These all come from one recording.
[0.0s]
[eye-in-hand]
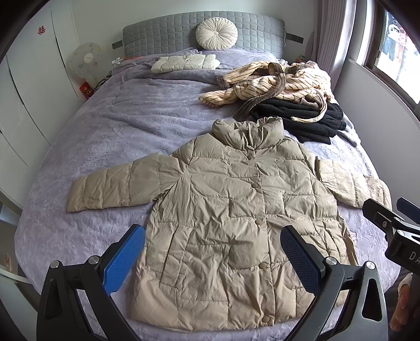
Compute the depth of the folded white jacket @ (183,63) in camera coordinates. Its depth is about 85.9 centimeters.
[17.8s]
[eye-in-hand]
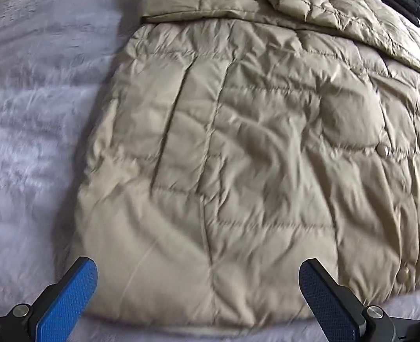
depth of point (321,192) Roughly 18.5 centimeters from the viewpoint.
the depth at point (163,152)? It's 20.0 centimeters away.
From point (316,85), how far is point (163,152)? ~16.3 centimeters
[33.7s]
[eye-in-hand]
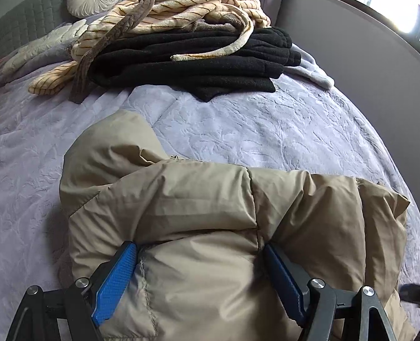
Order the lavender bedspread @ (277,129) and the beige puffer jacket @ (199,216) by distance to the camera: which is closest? The beige puffer jacket is closer.
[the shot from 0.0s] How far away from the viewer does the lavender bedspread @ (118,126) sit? I'd say 61.6 centimeters.
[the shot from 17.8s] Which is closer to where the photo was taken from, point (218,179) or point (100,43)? Point (218,179), by the look of it.
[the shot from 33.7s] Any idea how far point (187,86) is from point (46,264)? Best guess: 36.0 centimeters.
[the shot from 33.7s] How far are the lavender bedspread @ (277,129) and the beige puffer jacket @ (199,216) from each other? I get 24.0 centimeters.
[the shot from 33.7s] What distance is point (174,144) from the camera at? Looks like 26.0 centimeters.
